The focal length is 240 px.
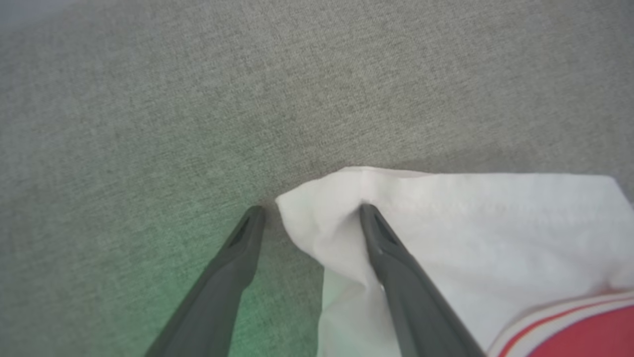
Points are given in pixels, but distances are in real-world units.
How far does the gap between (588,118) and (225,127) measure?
193 mm

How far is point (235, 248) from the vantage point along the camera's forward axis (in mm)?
77

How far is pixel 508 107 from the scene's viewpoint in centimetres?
12.2

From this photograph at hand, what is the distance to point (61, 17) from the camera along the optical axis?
0.105 meters

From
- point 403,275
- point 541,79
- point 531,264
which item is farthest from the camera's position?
point 541,79

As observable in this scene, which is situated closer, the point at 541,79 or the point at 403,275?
the point at 403,275

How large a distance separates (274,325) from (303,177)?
0.213 feet

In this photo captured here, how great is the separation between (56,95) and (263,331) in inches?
5.46

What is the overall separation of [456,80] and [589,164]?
3.49 inches

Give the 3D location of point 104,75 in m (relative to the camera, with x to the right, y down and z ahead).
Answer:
(-0.095, -0.043, 0.106)

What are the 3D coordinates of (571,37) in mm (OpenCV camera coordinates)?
(150, -78, 133)

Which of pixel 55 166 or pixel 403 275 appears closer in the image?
pixel 403 275

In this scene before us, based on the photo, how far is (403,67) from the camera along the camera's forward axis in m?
0.119

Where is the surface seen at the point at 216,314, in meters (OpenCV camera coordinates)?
(-0.025, 0.037, 0.062)

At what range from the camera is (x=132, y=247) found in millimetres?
101

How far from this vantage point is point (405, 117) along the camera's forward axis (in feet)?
0.380

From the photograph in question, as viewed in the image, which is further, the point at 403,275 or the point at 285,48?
the point at 285,48

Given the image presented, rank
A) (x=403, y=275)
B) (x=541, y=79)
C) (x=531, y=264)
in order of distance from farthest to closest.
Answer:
(x=541, y=79), (x=531, y=264), (x=403, y=275)

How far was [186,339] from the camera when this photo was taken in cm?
5.2

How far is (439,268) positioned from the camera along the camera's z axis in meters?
0.101

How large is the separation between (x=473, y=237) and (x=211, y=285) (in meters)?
0.102

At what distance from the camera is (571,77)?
0.425 feet

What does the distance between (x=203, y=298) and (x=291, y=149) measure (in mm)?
66
